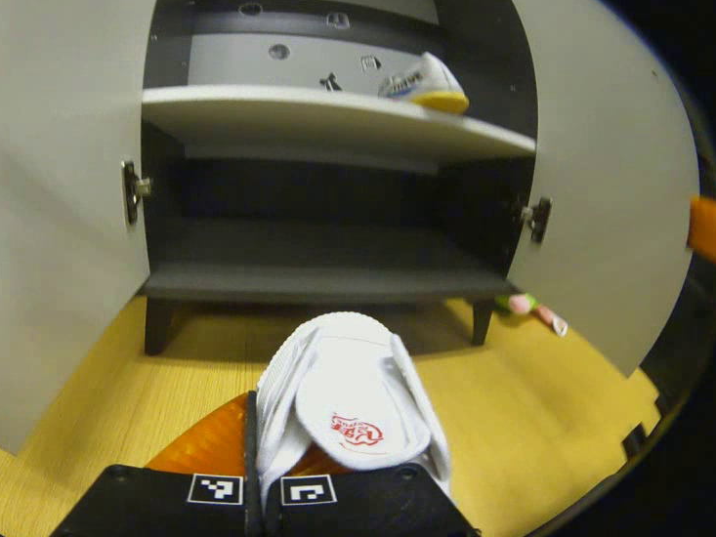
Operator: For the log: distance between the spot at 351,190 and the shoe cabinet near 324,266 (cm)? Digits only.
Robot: 22.1
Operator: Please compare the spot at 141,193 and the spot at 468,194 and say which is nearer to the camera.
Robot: spot at 141,193
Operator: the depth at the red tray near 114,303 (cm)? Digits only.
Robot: Not visible.
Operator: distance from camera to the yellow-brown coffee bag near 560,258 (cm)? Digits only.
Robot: No yellow-brown coffee bag in view.
